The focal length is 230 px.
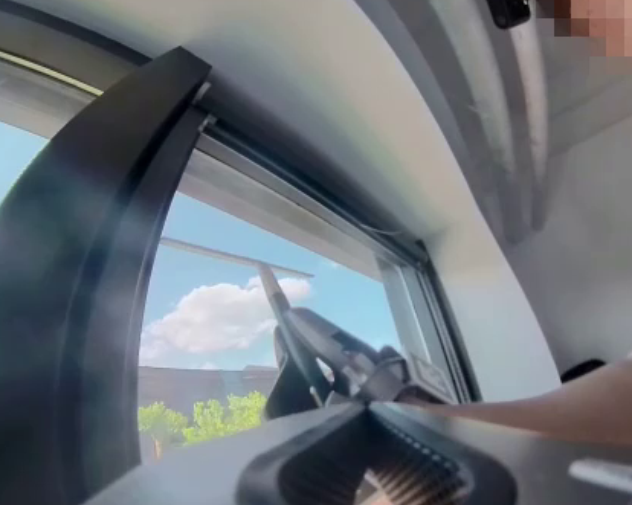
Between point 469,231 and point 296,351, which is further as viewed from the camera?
point 469,231

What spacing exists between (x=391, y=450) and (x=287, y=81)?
0.52m

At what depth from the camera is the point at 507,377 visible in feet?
1.51

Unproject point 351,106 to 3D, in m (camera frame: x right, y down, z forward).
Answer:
(0.063, -0.299, 0.437)

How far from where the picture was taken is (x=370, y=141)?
50.4 centimetres

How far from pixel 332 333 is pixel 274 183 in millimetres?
332

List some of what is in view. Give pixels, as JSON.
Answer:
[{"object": "squeegee", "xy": [266, 286]}]

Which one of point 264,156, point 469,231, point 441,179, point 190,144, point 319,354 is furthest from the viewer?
point 469,231

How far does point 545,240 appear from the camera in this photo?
1116 mm

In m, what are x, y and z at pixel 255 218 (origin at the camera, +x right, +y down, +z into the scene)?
(-0.133, -0.075, 0.516)

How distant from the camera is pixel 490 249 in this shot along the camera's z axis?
0.64 meters

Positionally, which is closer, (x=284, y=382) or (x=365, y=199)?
(x=284, y=382)

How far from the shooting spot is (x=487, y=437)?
0.159 ft

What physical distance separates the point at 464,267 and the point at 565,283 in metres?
1.08

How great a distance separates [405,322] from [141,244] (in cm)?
74.3

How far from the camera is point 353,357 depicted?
18.5 centimetres

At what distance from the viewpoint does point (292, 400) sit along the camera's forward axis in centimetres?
18.6

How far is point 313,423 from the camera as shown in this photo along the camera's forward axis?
76 mm
